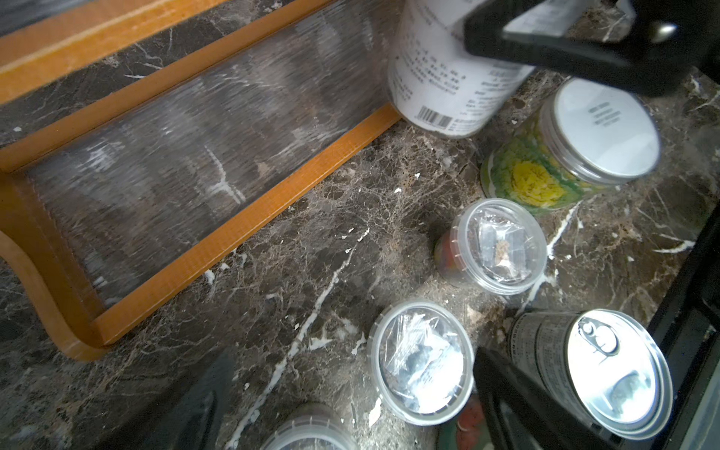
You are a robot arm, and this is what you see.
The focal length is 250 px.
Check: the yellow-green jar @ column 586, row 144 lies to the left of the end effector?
No
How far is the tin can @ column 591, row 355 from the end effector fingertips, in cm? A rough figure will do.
Approx. 19 cm
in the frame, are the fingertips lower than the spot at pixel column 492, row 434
No
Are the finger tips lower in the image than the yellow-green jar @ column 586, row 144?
Yes
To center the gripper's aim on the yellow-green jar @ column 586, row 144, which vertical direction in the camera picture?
Up
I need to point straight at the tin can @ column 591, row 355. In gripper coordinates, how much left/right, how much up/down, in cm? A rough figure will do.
17 cm right, then 7 cm down
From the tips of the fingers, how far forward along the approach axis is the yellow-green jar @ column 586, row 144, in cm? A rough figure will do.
Approx. 12 cm
